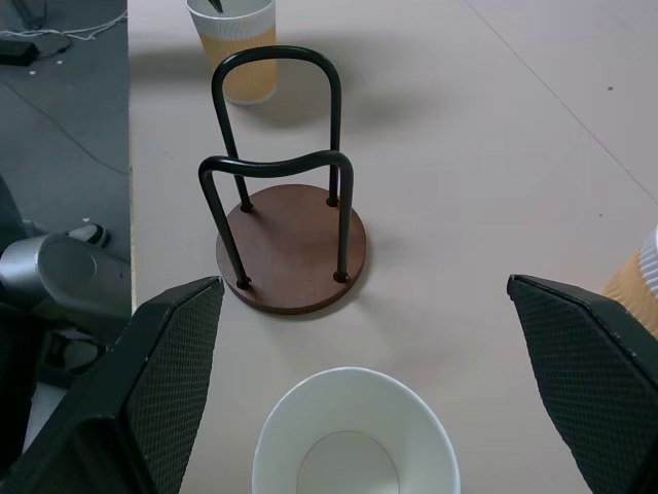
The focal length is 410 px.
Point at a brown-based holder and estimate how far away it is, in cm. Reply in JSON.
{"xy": [298, 234], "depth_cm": 29.1}
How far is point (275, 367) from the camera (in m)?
0.247
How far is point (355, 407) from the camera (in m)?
0.191
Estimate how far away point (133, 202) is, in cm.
32.0
